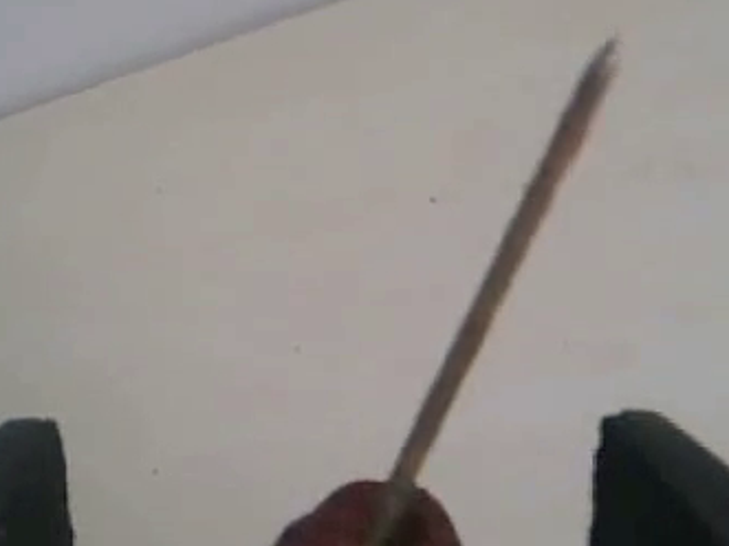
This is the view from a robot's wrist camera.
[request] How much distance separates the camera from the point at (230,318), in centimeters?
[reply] 41.3 centimeters
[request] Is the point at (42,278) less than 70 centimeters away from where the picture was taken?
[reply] yes
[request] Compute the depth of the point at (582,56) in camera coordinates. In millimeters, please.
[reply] 362 millimeters
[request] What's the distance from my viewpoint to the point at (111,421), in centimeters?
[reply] 43.1 centimeters
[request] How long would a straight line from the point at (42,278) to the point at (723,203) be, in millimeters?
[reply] 293 millimeters
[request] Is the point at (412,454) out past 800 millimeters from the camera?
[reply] no
